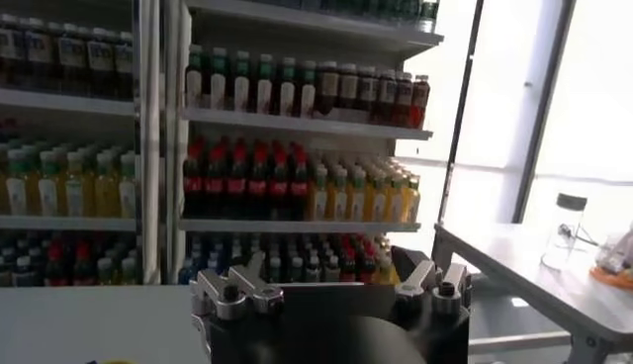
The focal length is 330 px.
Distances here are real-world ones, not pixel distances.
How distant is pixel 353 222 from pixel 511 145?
145.8cm

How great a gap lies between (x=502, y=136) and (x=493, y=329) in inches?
45.51

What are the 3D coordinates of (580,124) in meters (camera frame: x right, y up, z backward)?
(1.675, 0.400, -2.096)

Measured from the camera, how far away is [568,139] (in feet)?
6.918

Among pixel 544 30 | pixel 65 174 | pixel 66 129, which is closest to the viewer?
pixel 65 174

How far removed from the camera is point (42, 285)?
1.019m

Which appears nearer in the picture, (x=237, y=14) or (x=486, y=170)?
(x=237, y=14)

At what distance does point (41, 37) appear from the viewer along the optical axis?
2.981 ft

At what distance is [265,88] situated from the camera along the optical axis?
1.067 m

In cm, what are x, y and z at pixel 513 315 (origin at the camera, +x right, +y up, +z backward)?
(121.2, -80.6, -203.8)

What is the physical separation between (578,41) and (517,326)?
173.6 centimetres

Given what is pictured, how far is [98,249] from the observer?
110.4cm

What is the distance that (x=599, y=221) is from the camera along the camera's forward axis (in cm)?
228.9

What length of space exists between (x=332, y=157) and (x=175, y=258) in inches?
27.12

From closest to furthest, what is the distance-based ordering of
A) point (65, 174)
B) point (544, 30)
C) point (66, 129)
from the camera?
1. point (65, 174)
2. point (66, 129)
3. point (544, 30)

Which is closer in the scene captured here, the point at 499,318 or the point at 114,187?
the point at 114,187

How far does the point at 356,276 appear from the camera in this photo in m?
1.255

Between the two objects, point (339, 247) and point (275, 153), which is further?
point (339, 247)

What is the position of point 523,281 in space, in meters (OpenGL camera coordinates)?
(0.469, -0.220, -0.751)

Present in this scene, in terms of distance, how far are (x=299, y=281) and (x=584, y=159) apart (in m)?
2.148

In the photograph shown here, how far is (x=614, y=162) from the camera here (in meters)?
2.235

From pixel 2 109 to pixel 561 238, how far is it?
6.009ft

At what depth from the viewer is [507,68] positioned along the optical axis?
1929 millimetres
